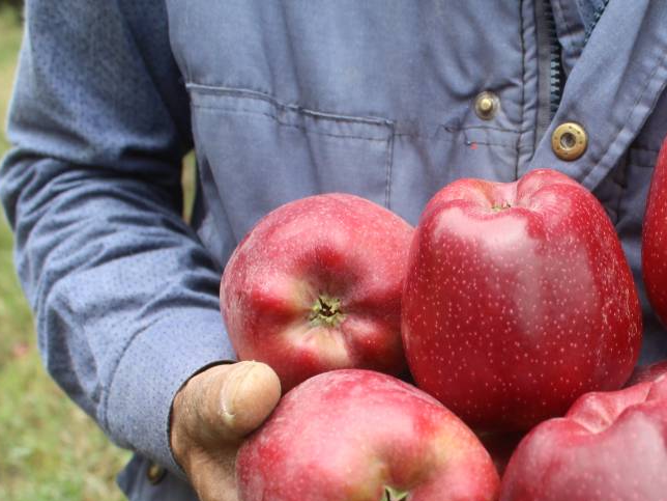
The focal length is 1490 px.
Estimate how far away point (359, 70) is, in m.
0.639
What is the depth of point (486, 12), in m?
0.622
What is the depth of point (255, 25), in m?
0.637
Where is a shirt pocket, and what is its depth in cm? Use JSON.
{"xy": [279, 159], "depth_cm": 64.7}
